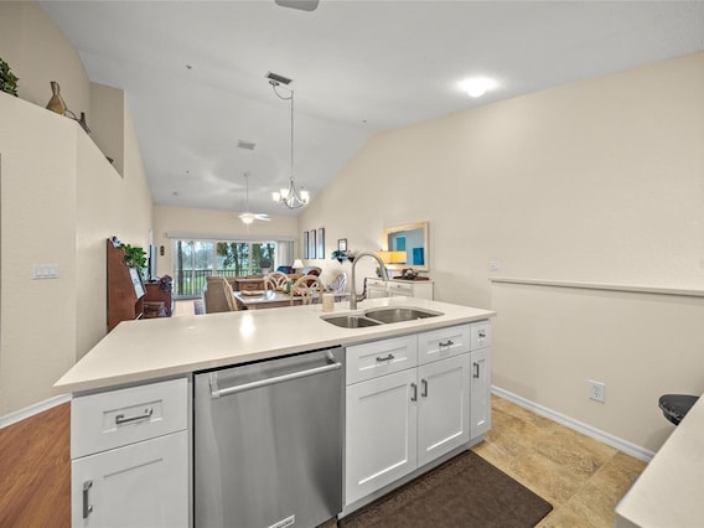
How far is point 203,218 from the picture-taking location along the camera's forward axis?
8.53 metres

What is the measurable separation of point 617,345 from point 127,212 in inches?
220

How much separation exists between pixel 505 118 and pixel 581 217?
4.17 ft

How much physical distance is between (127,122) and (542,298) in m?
5.36

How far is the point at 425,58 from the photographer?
261 centimetres

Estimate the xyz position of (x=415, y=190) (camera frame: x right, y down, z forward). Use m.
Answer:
(0.89, -1.04, 4.21)

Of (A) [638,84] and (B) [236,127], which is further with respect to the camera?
(B) [236,127]

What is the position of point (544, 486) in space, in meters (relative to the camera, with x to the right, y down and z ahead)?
(1.11, 1.29, 1.75)

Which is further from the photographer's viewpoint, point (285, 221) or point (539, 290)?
point (285, 221)

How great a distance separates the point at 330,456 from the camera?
1372 mm

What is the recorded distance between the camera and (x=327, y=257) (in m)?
7.29

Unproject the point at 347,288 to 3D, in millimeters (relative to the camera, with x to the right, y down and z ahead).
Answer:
(-98, 501, 6163)

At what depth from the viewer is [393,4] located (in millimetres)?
2066

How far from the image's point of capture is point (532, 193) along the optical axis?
2804 millimetres

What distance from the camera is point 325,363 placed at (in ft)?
4.48

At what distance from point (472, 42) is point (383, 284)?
2913 mm

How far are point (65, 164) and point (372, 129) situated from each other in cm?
386

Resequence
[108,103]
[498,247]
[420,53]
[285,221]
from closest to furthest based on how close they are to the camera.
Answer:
[420,53], [498,247], [108,103], [285,221]

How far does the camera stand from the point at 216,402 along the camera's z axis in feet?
3.66

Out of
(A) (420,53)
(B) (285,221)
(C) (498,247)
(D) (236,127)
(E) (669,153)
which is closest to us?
(E) (669,153)

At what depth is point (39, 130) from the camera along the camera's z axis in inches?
87.5

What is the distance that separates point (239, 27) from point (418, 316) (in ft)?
9.11
